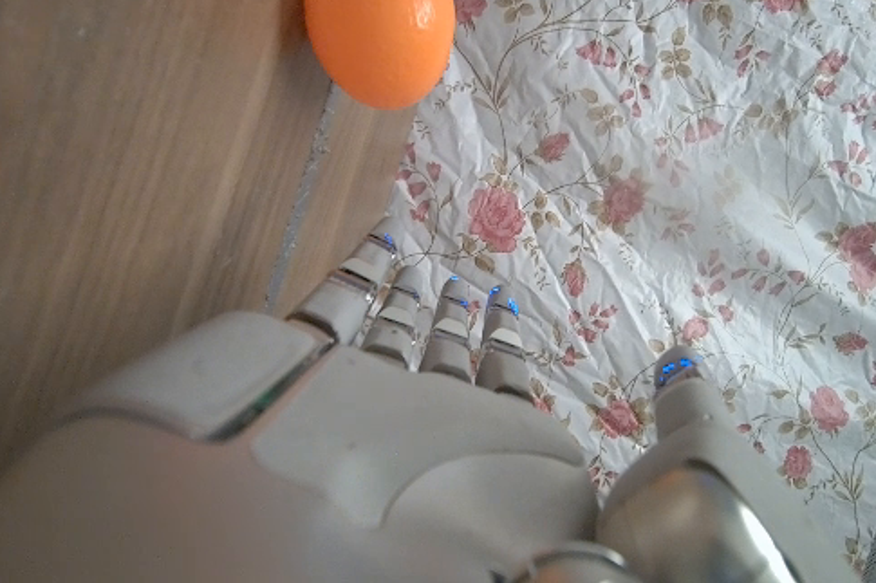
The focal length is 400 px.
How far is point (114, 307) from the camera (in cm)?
14.1
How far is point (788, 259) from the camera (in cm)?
56.2
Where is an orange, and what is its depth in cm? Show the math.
Pixel: (380, 0)
Endpoints: (307, 24), (454, 24)
Apparent span = 454 - 307 = 147 px
Physical span ≈ 7.0 cm
Depth = focal length · physical span / apparent span = 400 · 7.0 / 147 = 19.0 cm
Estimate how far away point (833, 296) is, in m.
0.572
